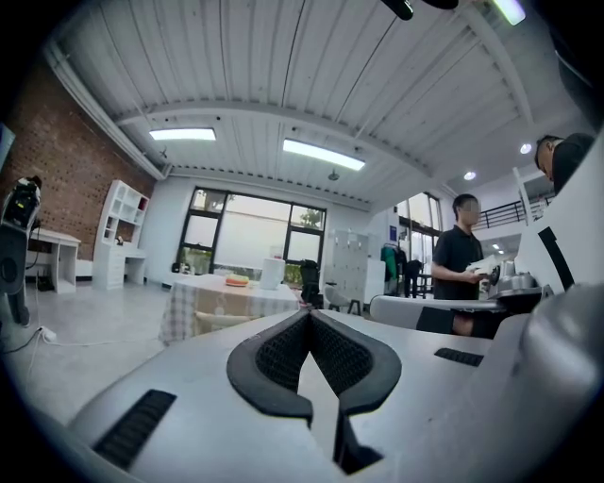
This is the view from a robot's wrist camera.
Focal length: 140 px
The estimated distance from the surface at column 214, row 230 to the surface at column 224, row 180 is 1.216 metres.
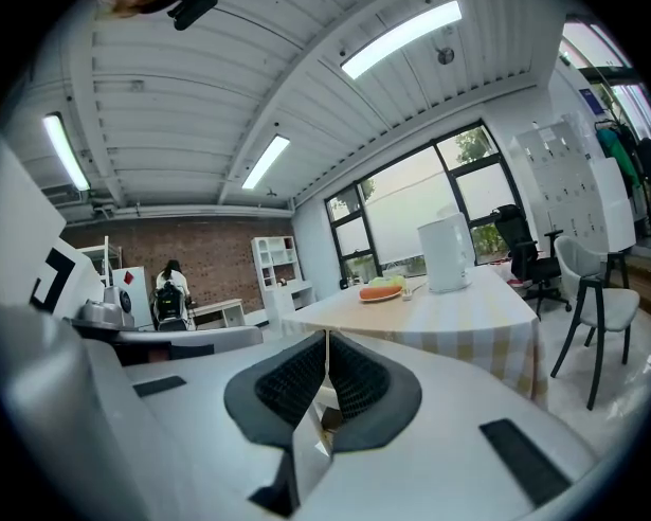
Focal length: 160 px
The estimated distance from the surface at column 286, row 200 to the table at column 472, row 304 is 4.235 metres.
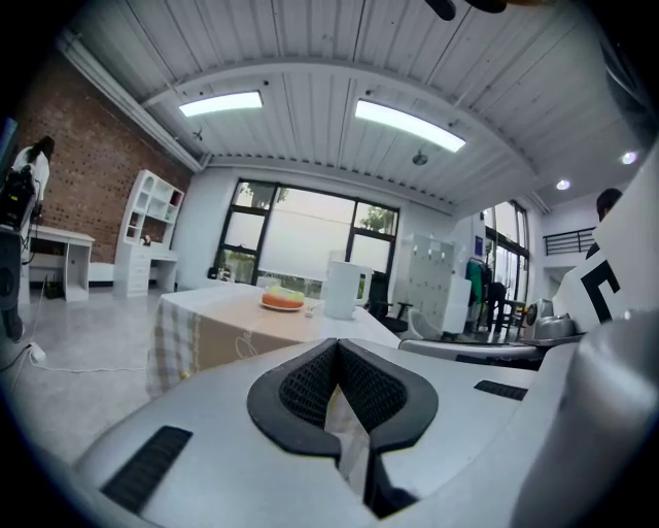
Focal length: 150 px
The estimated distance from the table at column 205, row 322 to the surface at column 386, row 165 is 2.926 metres.
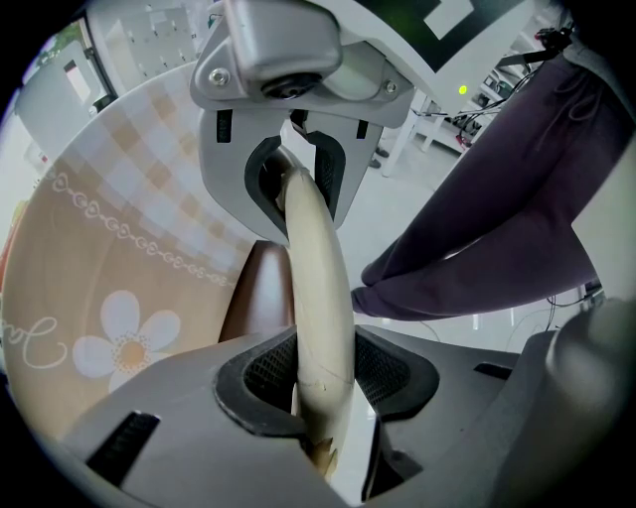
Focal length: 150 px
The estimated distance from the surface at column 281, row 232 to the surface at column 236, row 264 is 0.298 metres.
